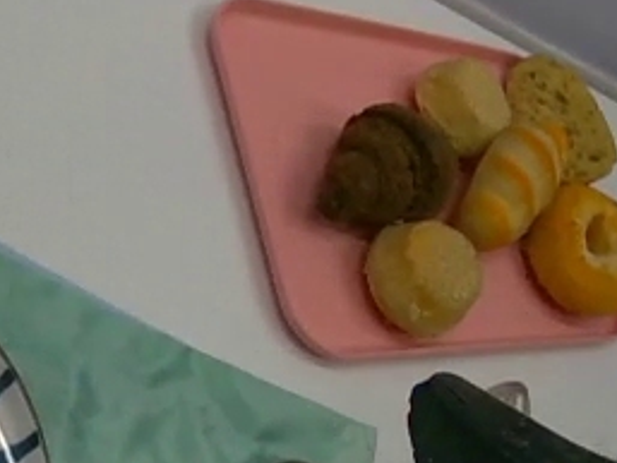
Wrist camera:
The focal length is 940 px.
[request] To keep a napkin apart from the round bun, which side of the photo, left or right, should it be placed on?
A: right
B: left
[reply] B
[request] If only the right half of the picture were kept, would the round bun be cropped out?
A: yes
B: no
[reply] B
